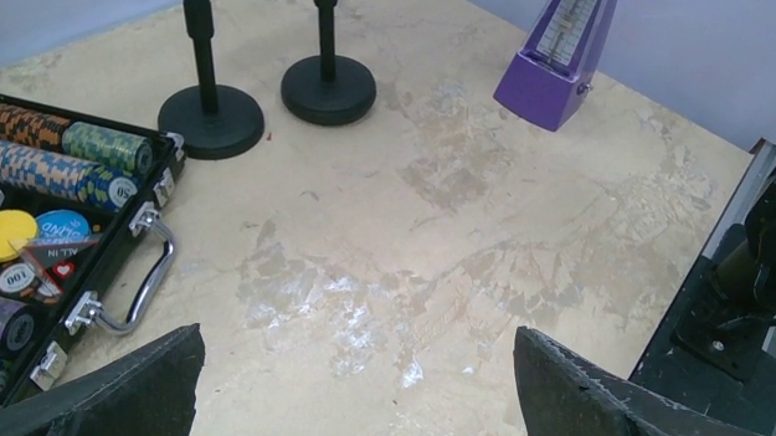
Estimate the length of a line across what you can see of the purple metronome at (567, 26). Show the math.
Physical size ≈ 8.2 cm
Edge pixels: (543, 12), (601, 48)
Apparent size = √((601 − 543)² + (48 − 12)²) = 68 px
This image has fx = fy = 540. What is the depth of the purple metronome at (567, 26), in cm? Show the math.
Depth = focal length × physical size ÷ apparent size = 540 × 8.2 ÷ 68 = 65.1 cm
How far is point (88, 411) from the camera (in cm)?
8.9
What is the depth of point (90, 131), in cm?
48.0
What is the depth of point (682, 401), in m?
0.446
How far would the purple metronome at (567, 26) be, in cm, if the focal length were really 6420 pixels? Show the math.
Depth = focal length × physical size ÷ apparent size = 6420 × 8.2 ÷ 68 = 774.2 cm
